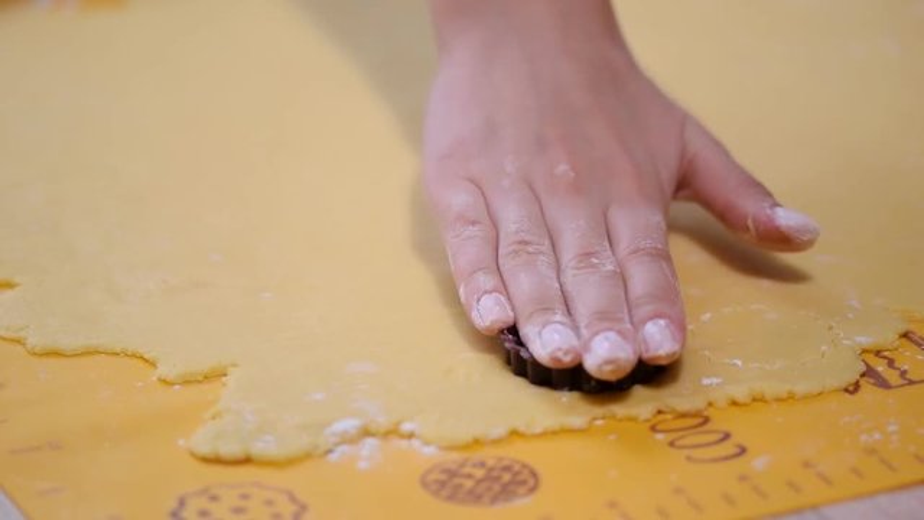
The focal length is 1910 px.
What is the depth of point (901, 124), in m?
0.911
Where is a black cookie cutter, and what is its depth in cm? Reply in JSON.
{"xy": [568, 374], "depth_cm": 66.3}
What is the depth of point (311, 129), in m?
0.924
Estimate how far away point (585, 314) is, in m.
0.673
